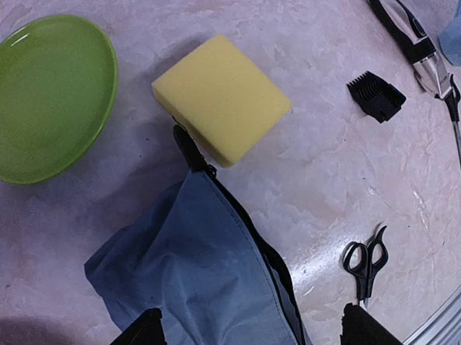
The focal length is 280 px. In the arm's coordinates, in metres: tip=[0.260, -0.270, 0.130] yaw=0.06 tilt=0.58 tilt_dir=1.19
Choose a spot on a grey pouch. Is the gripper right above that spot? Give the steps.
Grey pouch: at (194, 260)
Where the gripper would land: (220, 276)
Offset right in the image ≈ -0.015 m
Offset up in the image ≈ 0.011 m
Image right, in the arm's axes = (cos(yaw), sin(yaw)) = (cos(0.06), sin(0.06)) = (0.998, 0.060)
Image up, in the arm's axes = (-sin(yaw), cos(yaw)) = (-0.060, 0.998)
Move = offset right · image right + offset up · image up = -0.015 · (0.998, 0.060) + 0.011 · (-0.060, 0.998) = (-0.016, 0.010) m
Target = tip + move = (0.260, -0.270) + (-0.016, 0.010) = (0.244, -0.260) m
Distance to move = √((-0.016)² + 0.010²) = 0.019 m
Lined up (within 0.02 m)? 0.019 < 0.02, so yes
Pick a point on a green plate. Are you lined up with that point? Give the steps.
Green plate: at (57, 61)
Where the gripper would land: (220, 276)
Offset right in the image ≈ -0.136 m
Offset up in the image ≈ 0.167 m
Image right, in the arm's axes = (cos(yaw), sin(yaw)) = (cos(0.06), sin(0.06)) = (0.998, 0.060)
Image up, in the arm's axes = (-sin(yaw), cos(yaw)) = (-0.060, 0.998)
Move = offset right · image right + offset up · image up = -0.136 · (0.998, 0.060) + 0.167 · (-0.060, 0.998) = (-0.146, 0.159) m
Target = tip + move = (0.260, -0.270) + (-0.146, 0.159) = (0.114, -0.111) m
Distance to move = √((-0.146)² + 0.159²) = 0.216 m
Lined up (within 0.02 m)? 0.216 ≥ 0.02, so no
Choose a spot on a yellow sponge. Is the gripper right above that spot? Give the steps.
Yellow sponge: at (216, 93)
Where the gripper would land: (220, 276)
Offset right in the image ≈ 0.001 m
Offset up in the image ≈ 0.124 m
Image right, in the arm's axes = (cos(yaw), sin(yaw)) = (cos(0.06), sin(0.06)) = (0.998, 0.060)
Image up, in the arm's axes = (-sin(yaw), cos(yaw)) = (-0.060, 0.998)
Move = offset right · image right + offset up · image up = 0.001 · (0.998, 0.060) + 0.124 · (-0.060, 0.998) = (-0.006, 0.124) m
Target = tip + move = (0.260, -0.270) + (-0.006, 0.124) = (0.254, -0.146) m
Distance to move = √((-0.006)² + 0.124²) = 0.124 m
Lined up (within 0.02 m)? 0.124 ≥ 0.02, so no
